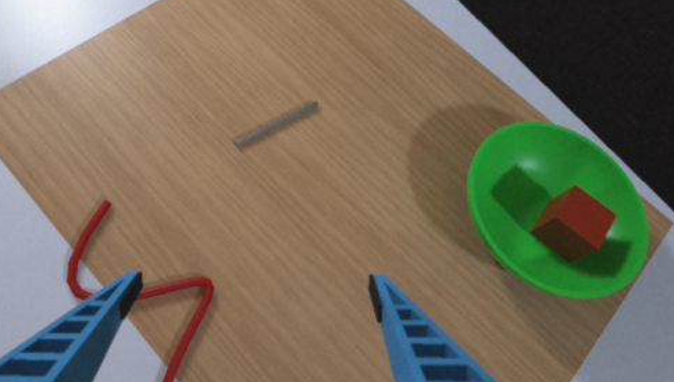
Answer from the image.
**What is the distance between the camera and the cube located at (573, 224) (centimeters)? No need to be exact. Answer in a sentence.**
From where the picture was taken, the cube located at (573, 224) is about 32 cm away.

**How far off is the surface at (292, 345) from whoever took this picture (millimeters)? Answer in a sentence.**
From the lens, the surface at (292, 345) is about 290 mm away.

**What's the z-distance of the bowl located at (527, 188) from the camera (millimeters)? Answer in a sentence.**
Seen from the camera, the bowl located at (527, 188) lies at a depth of 357 mm.

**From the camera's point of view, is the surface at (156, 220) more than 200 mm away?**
Yes.

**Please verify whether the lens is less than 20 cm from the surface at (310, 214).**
No.

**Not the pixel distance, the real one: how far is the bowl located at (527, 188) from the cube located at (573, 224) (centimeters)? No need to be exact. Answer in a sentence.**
The cube located at (573, 224) lies at a distance from the bowl located at (527, 188) of about 5 cm.

